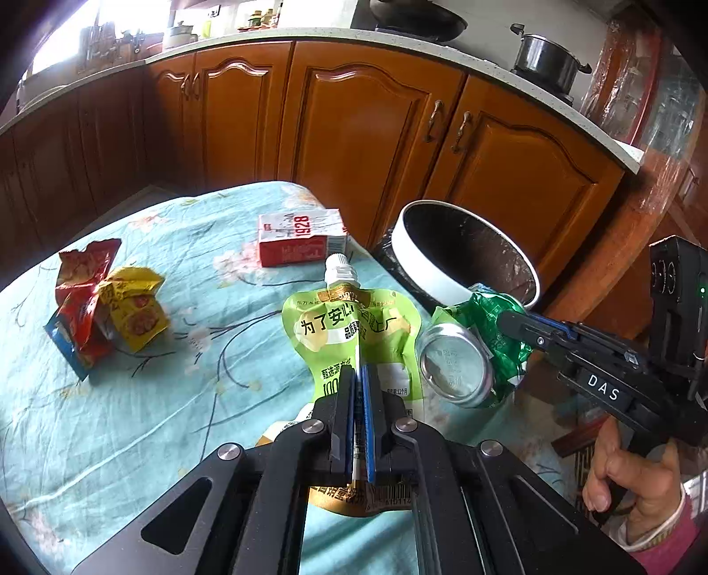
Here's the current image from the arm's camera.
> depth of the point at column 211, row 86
I'd estimate 64.4 centimeters.
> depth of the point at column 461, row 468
I'd estimate 6.4 centimeters.
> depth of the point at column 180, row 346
I'd estimate 17.6 centimeters.
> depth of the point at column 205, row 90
I'd estimate 65.8 centimeters.
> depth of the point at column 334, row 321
I'd estimate 13.1 centimeters.
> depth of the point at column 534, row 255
I'd estimate 55.6 centimeters.
